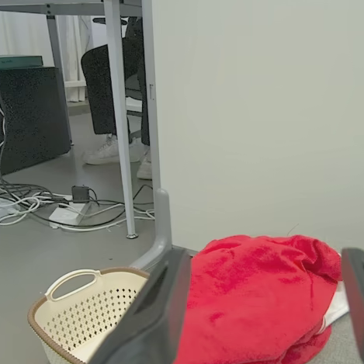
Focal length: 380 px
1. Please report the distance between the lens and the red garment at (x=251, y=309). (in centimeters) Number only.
29
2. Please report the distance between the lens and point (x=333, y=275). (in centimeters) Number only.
34
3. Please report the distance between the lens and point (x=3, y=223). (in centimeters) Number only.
159
